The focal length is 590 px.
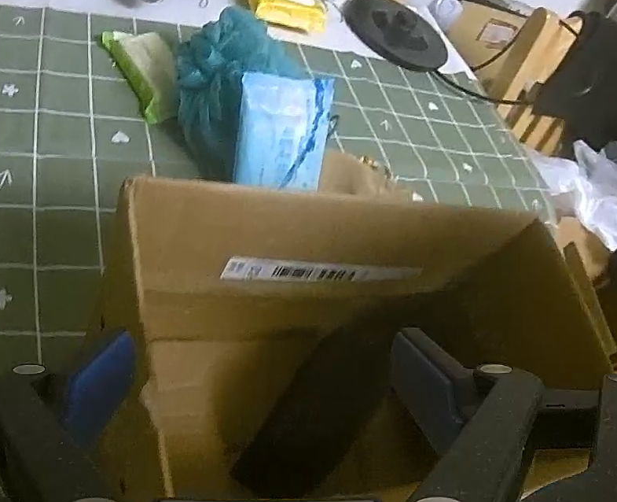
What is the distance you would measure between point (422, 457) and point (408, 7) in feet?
2.14

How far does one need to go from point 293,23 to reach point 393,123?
16.0 centimetres

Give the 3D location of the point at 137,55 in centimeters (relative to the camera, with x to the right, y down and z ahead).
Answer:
(-15.1, -17.3, 48.4)

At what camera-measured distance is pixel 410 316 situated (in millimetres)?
422

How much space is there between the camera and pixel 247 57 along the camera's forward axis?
0.42m

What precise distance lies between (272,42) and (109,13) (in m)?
0.20

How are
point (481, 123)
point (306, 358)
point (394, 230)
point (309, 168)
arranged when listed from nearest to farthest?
point (394, 230) < point (306, 358) < point (309, 168) < point (481, 123)

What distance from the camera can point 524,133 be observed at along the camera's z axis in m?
0.88

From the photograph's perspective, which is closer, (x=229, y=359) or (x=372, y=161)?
(x=229, y=359)

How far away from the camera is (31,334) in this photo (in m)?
0.34

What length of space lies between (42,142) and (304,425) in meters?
0.29

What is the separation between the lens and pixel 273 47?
43.7 centimetres

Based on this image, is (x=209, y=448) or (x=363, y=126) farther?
(x=363, y=126)

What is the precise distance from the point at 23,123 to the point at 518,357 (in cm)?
40.4

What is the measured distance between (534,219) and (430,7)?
2.609 feet

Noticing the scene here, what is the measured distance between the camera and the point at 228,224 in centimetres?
27.1

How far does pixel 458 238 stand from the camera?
0.35 metres

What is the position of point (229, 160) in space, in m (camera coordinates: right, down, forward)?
(-0.062, -0.070, 0.449)

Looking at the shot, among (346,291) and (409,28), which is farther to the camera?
(409,28)

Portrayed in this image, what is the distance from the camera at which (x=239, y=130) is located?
415 millimetres

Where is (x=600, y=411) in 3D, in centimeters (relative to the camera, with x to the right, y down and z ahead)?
(4.8, 2.7, 8.5)

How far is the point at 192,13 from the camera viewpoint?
583 mm

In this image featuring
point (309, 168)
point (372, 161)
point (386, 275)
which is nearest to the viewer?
point (386, 275)
